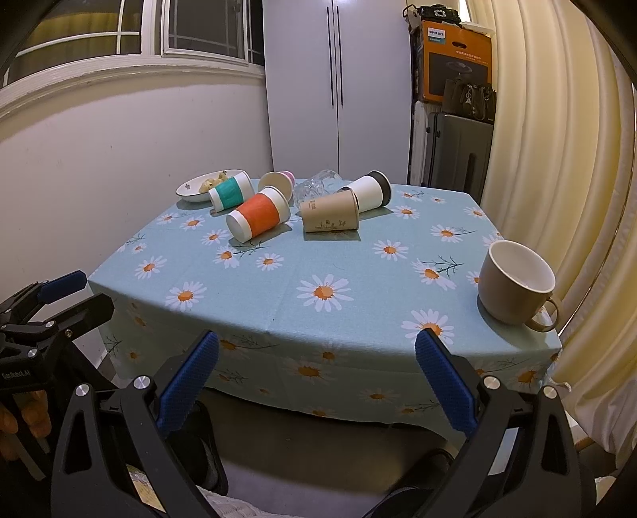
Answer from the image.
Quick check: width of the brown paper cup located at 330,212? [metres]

0.06 metres

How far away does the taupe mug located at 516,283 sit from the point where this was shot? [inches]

7 inches

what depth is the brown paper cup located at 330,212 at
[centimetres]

37 centimetres

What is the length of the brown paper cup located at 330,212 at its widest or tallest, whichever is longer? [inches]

4 inches

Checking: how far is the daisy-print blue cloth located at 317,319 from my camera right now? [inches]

10 inches

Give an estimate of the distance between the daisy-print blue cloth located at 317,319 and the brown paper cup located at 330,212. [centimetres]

18 centimetres

